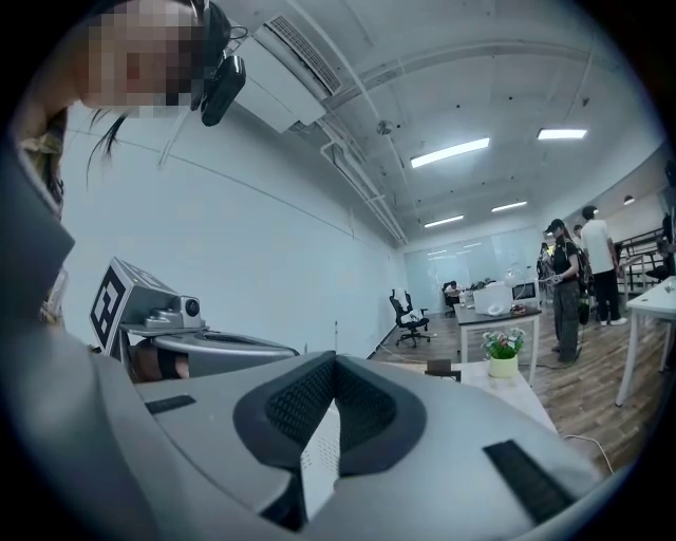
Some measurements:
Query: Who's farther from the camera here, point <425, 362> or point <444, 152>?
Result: Point <425, 362>.
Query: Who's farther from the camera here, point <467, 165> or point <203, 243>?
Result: Point <467, 165>.
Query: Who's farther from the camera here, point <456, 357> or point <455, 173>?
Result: Point <455, 173>.
